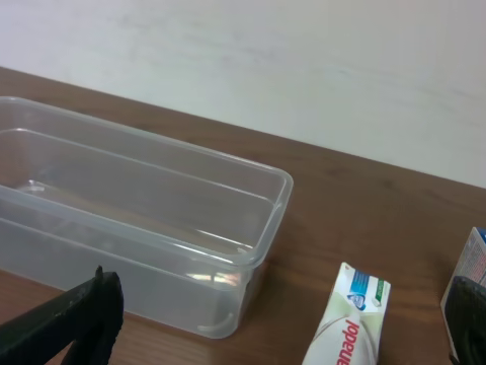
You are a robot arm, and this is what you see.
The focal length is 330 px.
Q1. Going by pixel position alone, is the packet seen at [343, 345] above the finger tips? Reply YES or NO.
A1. NO

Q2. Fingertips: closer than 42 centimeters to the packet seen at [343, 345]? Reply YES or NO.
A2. YES

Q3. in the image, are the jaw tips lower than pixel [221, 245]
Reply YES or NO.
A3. YES

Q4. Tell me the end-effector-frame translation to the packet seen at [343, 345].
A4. right by 4.4 centimeters, down by 14.2 centimeters, forward by 10.0 centimeters

